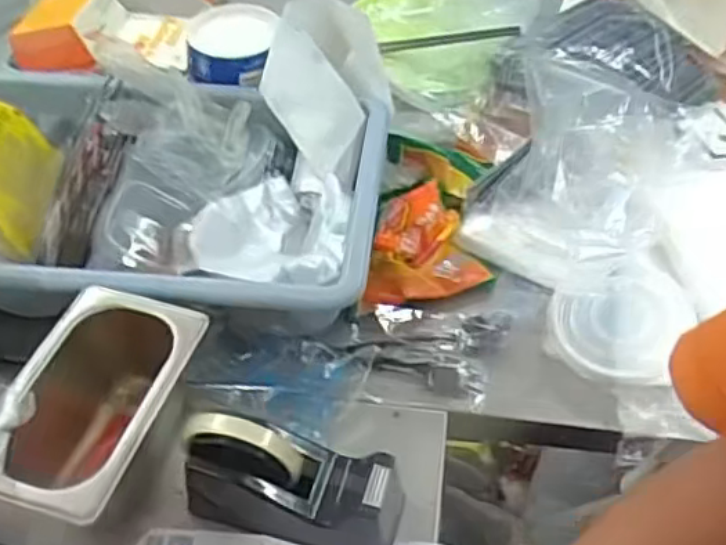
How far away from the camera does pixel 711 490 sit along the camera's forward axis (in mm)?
346

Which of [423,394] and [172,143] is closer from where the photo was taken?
[423,394]

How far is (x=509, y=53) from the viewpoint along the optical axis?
2.850ft

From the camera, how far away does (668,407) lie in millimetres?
634

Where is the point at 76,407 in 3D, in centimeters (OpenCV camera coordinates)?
(-24.8, 11.7, 68.9)

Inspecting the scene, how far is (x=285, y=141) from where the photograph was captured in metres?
0.798

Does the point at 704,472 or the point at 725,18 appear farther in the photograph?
the point at 725,18

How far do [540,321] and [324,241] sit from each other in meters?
0.212

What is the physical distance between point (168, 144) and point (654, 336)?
0.495m

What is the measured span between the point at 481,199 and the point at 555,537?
1.805ft

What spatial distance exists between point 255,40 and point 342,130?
15.4 cm

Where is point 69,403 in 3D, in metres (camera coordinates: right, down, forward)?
(-0.253, 0.113, 0.687)

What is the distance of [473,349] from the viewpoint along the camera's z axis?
697 millimetres

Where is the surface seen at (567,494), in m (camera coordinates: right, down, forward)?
(0.288, 0.312, 1.072)

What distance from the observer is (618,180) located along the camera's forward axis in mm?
772

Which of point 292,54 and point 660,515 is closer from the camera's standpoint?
point 660,515

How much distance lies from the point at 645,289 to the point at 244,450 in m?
0.385

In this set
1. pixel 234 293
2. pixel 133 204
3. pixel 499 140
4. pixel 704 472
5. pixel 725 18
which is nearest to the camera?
pixel 704 472

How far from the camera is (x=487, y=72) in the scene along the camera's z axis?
2.936 ft

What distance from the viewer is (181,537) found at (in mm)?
593

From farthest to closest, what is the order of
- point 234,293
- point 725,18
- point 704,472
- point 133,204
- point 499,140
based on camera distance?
point 725,18 → point 499,140 → point 133,204 → point 234,293 → point 704,472

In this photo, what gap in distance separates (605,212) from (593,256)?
0.074 metres

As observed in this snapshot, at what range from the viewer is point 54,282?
65.6cm
